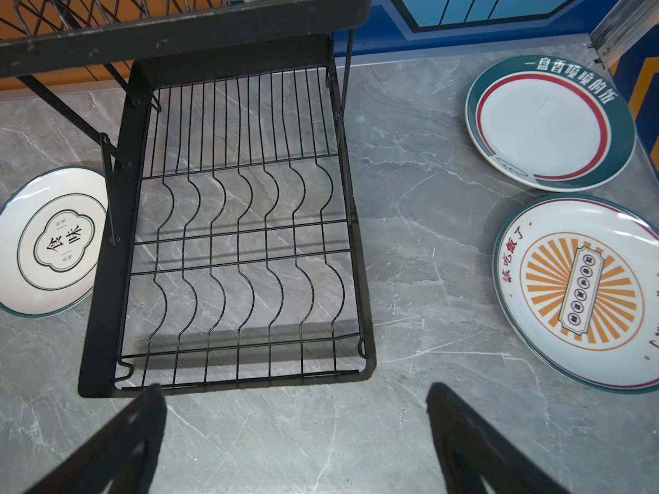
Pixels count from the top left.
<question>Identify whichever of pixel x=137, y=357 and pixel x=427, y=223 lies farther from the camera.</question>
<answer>Pixel x=427, y=223</answer>
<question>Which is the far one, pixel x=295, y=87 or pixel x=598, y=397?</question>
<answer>Pixel x=295, y=87</answer>
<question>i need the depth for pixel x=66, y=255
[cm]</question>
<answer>About 34.6cm</answer>
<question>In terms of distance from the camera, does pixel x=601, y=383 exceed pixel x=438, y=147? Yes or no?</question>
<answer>No</answer>
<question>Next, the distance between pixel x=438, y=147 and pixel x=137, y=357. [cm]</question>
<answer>About 46.3cm</answer>
